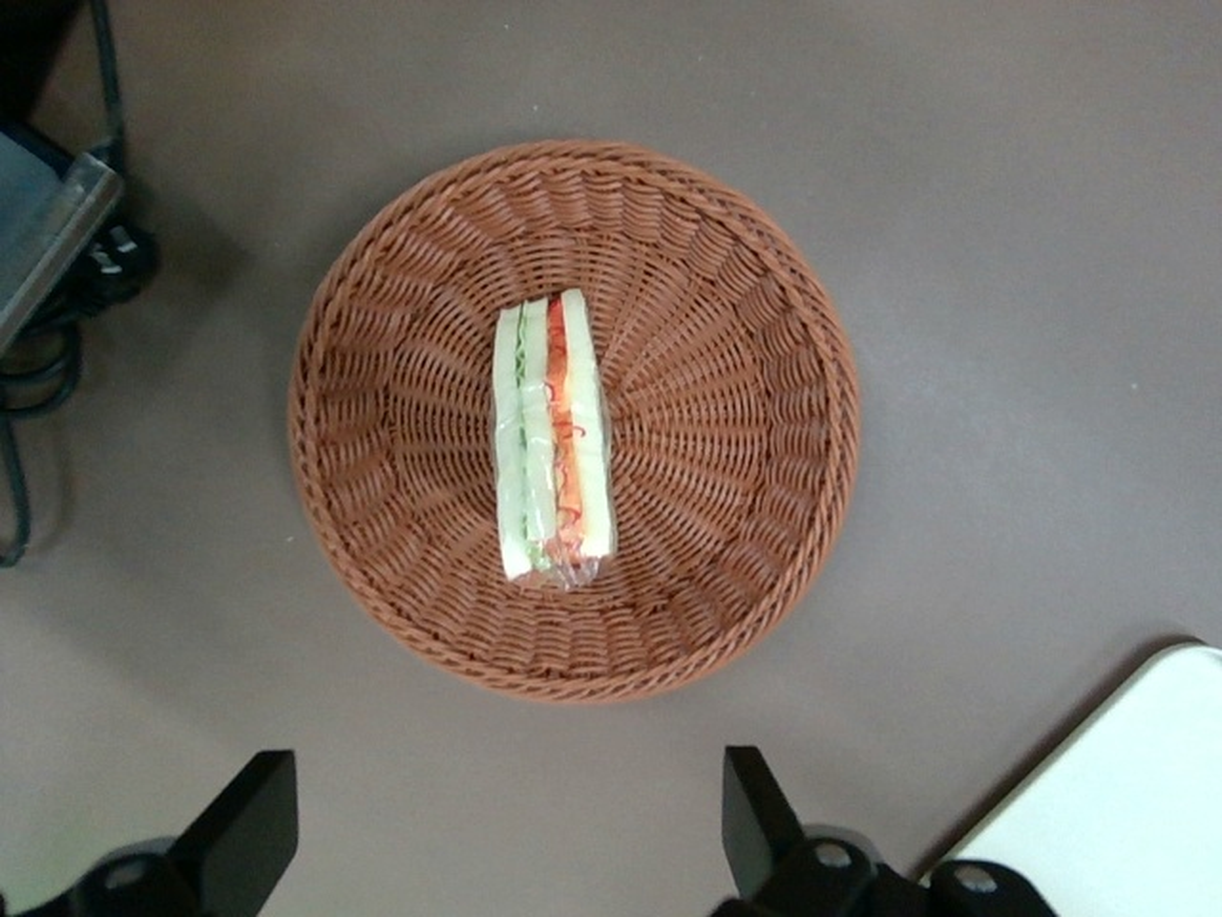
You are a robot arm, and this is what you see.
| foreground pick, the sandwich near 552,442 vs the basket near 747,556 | sandwich |
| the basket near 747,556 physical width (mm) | 290 |
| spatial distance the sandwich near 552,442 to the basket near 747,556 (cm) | 14.6 |
